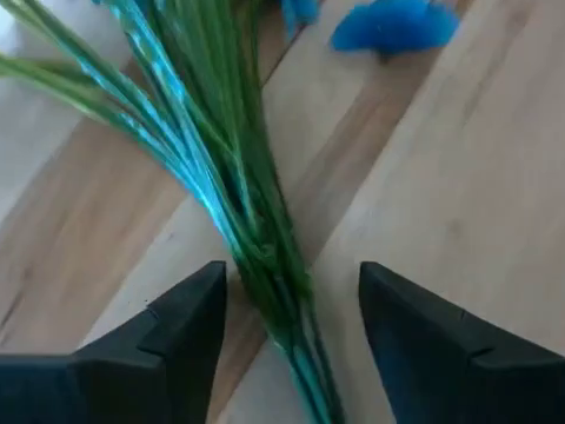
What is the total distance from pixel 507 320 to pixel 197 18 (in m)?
0.13

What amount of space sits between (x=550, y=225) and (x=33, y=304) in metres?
0.16

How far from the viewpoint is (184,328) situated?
0.07 m

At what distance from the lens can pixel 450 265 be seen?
0.12 metres

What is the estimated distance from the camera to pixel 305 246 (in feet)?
0.39

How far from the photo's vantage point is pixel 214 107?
4.61 inches

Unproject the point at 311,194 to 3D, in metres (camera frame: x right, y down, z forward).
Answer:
(0.009, -0.005, 0.122)

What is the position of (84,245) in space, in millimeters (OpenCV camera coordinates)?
(-61, 10, 114)

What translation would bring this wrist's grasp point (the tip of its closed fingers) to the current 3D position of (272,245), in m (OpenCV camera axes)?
(-0.007, -0.010, 0.002)

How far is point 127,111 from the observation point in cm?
12.3

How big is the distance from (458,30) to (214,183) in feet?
0.34

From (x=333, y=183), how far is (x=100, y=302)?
0.263 ft

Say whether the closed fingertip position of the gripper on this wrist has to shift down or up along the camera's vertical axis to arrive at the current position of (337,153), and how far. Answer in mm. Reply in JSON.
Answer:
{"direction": "up", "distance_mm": 39}

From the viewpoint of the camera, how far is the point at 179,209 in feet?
0.39

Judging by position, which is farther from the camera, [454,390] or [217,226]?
[217,226]

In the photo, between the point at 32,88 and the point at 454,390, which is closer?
the point at 454,390

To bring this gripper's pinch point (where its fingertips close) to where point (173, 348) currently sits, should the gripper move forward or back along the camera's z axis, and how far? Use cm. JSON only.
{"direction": "back", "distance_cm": 5.0}

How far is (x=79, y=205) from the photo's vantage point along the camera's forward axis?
0.12 metres

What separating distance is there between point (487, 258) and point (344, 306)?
4.7 cm

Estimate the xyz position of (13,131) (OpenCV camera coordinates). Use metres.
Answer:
(-0.089, -0.027, 0.120)

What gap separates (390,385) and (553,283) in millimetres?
69

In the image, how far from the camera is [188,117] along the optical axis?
0.377 ft

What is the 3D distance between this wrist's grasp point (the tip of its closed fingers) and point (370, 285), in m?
0.02

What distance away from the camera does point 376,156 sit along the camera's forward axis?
126mm

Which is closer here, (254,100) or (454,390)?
(454,390)
